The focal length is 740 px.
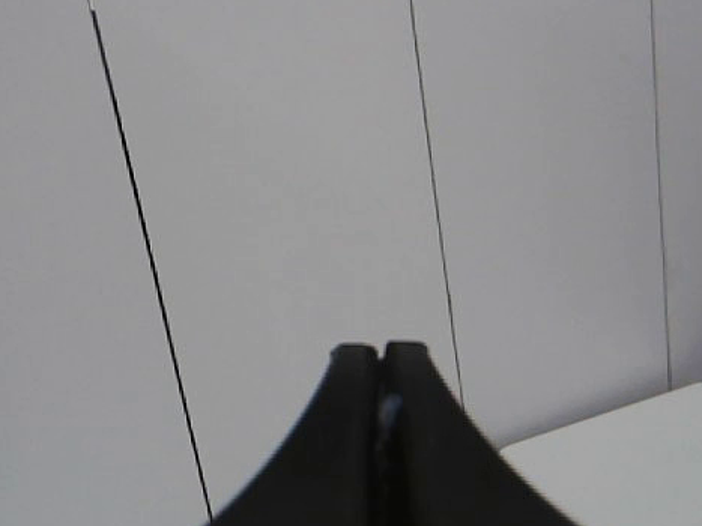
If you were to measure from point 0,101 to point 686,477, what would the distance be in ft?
3.419

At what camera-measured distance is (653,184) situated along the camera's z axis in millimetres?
1208

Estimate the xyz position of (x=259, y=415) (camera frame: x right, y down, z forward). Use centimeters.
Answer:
(-13.2, 21.9, 110.3)

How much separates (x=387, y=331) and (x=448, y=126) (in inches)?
12.58

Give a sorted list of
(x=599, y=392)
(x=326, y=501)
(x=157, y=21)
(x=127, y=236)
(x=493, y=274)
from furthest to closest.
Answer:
1. (x=599, y=392)
2. (x=493, y=274)
3. (x=127, y=236)
4. (x=157, y=21)
5. (x=326, y=501)

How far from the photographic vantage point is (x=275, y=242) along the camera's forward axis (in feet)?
3.392

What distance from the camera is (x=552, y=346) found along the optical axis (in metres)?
1.234

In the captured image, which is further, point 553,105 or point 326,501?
point 553,105

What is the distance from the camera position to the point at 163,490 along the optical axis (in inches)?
43.04

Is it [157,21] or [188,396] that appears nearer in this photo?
[157,21]

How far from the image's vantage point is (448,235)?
43.87 inches

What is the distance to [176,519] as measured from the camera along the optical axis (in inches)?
43.82

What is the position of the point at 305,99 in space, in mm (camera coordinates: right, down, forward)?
(-61, -220, 987)

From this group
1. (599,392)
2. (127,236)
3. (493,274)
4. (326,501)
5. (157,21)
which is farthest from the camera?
(599,392)

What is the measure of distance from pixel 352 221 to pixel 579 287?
0.418m

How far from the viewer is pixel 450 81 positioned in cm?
104.5

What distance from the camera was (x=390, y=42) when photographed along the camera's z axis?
1.000m

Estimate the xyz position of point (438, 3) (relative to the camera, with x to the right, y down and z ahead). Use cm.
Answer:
(12.1, -36.1, 100.6)

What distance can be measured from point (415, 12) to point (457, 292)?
424mm

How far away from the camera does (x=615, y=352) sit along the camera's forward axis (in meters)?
1.280

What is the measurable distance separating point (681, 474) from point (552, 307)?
30.0 centimetres

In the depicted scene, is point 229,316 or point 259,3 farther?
point 229,316

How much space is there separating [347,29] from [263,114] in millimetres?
162
